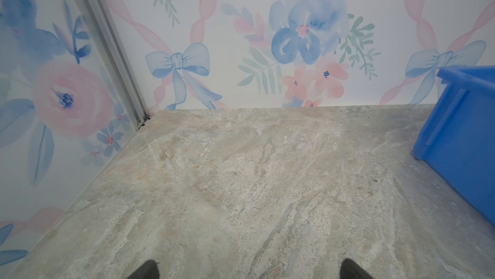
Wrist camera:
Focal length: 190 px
> What's the depth of the blue bin at [467, 144] in this frame (inches)?
8.4 in
> How far across, left or right, is the blue bin at [467, 144] from the jaws (inches)?
Right 9.9 in
